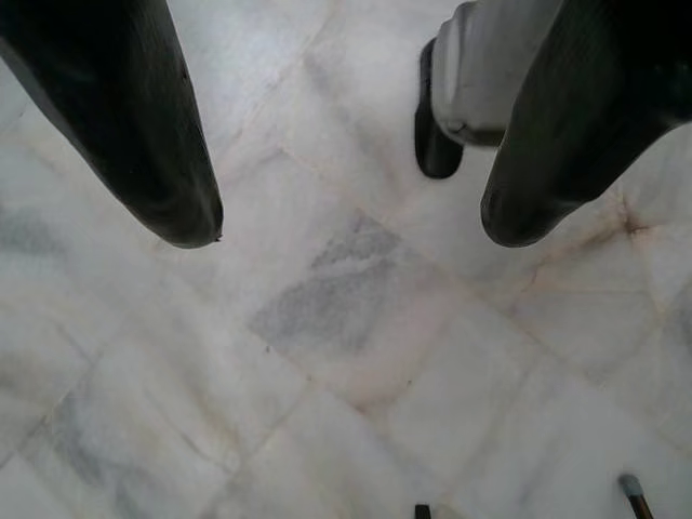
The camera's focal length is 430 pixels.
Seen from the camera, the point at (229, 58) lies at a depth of 59.9 cm.
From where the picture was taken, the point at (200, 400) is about 64.7 cm away.
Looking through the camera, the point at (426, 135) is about 59.3 cm away.
